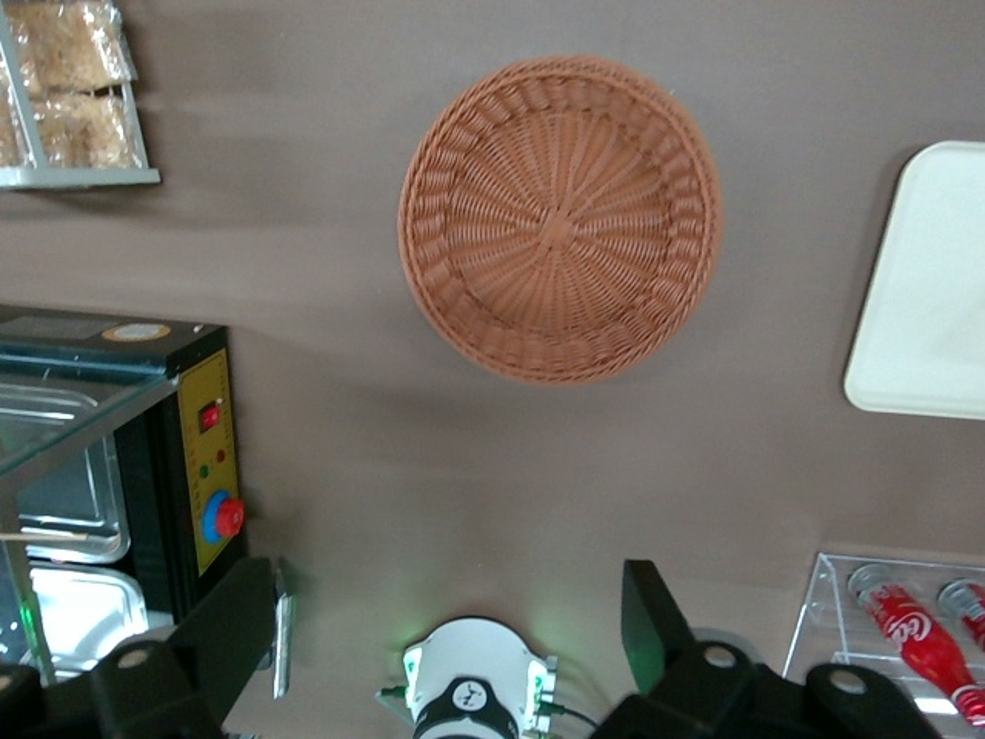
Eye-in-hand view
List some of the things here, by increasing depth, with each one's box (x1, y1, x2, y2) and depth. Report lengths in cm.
- light gray rack: [0, 2, 160, 189]; 46.8 cm
- black toaster oven: [0, 306, 246, 677]; 57.2 cm
- round wicker basket: [399, 55, 722, 383]; 58.4 cm
- red soda bottle: [848, 565, 985, 727]; 59.3 cm
- white plastic tray: [845, 142, 985, 419]; 61.3 cm
- silver metal tray: [0, 382, 129, 563]; 62.3 cm
- clear plastic bin: [783, 553, 985, 739]; 73.4 cm

